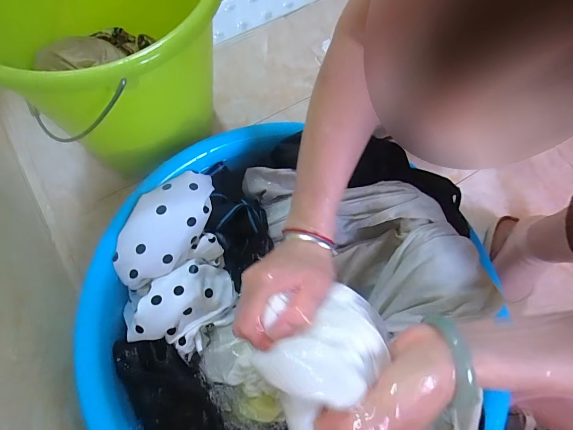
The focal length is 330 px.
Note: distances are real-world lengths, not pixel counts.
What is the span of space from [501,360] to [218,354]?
10.88 inches

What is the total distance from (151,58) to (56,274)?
1.200 feet

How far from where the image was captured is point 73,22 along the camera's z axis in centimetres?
58.3

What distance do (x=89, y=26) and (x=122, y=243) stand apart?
0.496 m

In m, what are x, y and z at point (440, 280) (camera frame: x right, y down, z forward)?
(0.152, 0.066, 0.351)

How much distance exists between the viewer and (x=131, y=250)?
0.371 m

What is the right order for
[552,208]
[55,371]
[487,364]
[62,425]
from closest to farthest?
[487,364], [62,425], [55,371], [552,208]

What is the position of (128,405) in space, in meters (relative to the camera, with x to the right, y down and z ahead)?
(-0.178, 0.212, 0.355)

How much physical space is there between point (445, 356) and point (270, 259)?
0.523 feet

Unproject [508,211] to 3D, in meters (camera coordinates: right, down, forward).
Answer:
(0.405, -0.006, 0.661)

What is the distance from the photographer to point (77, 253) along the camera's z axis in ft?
1.743

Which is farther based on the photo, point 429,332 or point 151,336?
point 151,336

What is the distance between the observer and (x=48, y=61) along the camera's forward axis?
17.70 inches

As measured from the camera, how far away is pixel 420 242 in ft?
1.199

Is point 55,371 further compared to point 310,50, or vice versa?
point 310,50

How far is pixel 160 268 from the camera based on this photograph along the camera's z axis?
1.246 ft

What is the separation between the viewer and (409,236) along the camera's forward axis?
376 mm

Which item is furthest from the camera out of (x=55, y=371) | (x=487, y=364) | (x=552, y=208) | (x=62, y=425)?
(x=552, y=208)

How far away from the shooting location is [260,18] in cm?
74.7

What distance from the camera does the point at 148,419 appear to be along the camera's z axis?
35.6cm

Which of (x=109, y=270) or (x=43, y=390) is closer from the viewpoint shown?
(x=43, y=390)

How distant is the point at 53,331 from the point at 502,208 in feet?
2.506

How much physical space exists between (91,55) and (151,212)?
28.8 cm
